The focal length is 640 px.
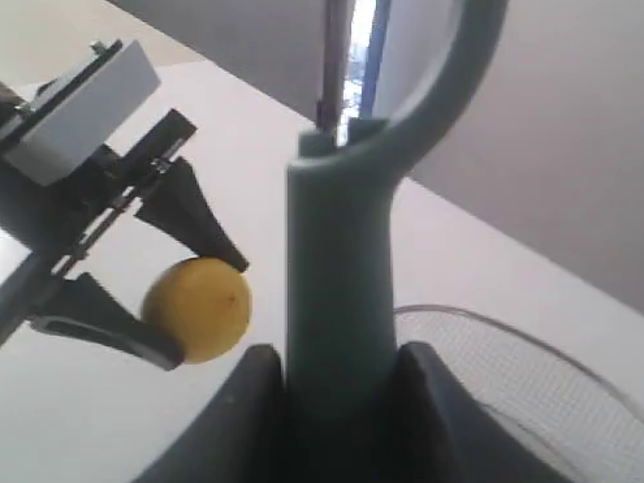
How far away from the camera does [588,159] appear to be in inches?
42.26

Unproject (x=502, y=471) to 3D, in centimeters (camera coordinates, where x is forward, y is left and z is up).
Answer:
(7.7, -2.1, -2.7)

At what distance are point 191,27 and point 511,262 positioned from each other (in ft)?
5.159

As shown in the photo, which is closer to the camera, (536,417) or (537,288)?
(536,417)

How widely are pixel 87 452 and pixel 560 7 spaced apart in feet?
3.149

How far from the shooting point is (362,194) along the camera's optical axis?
0.101 m

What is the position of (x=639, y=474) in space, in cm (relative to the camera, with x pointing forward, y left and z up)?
(51.3, -25.0, -18.3)

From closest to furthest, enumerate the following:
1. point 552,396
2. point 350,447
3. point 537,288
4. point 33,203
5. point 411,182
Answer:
point 350,447
point 33,203
point 552,396
point 537,288
point 411,182

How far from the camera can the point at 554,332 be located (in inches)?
27.43

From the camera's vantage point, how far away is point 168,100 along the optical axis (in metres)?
1.081

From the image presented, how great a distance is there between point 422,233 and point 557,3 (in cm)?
51.3

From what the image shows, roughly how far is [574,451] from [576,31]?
73.7cm

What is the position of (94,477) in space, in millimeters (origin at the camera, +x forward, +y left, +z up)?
(490, 169, -175)

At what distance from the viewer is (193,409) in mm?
555

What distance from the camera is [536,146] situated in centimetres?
114.3

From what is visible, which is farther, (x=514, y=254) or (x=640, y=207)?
(x=640, y=207)

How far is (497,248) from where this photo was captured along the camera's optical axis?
0.824 m

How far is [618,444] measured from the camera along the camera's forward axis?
531 mm

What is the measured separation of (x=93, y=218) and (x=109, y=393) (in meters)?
0.283

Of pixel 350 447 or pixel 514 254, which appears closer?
pixel 350 447

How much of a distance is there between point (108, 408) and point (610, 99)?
0.876 meters

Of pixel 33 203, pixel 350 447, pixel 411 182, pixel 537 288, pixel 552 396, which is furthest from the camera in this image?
pixel 411 182

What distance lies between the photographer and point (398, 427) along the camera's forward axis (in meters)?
0.100
